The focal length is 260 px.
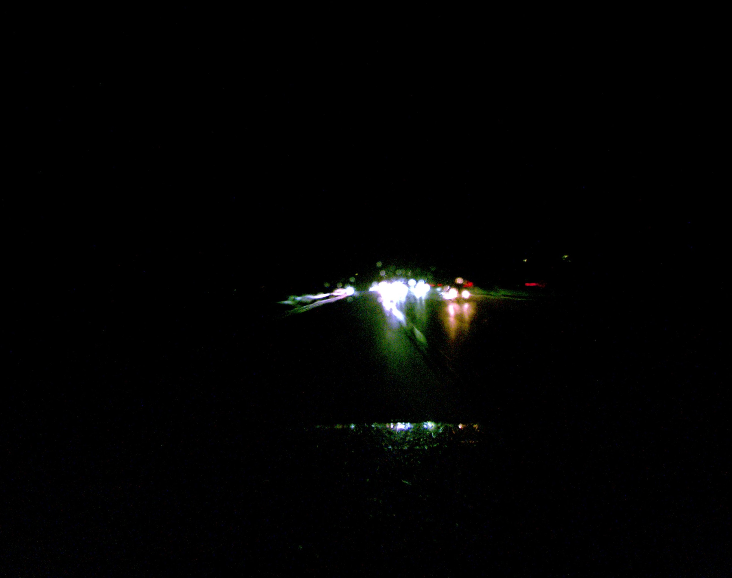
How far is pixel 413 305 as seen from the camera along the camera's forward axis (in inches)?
805

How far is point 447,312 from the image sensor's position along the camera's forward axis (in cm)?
1513

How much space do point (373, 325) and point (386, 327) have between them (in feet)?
2.64

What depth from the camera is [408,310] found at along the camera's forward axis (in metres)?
17.3

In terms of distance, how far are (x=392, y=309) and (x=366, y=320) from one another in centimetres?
551

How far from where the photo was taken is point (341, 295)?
95.9ft

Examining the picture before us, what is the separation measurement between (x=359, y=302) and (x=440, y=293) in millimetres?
8242

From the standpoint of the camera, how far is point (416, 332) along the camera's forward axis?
9.06 m

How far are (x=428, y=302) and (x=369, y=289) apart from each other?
55.1 m

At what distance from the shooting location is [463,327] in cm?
1000

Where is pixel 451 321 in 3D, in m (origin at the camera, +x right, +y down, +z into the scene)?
(3.67, 1.30, 11.20)

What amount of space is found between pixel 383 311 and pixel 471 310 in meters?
5.36

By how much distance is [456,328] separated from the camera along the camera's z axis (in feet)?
31.5

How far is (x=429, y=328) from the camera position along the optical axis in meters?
9.63

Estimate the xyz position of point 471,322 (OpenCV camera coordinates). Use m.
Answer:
(4.40, 1.29, 10.87)

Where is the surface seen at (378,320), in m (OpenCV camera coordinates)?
(0.55, 1.37, 12.32)

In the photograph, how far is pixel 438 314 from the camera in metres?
14.3

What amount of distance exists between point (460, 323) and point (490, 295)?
23.1 metres
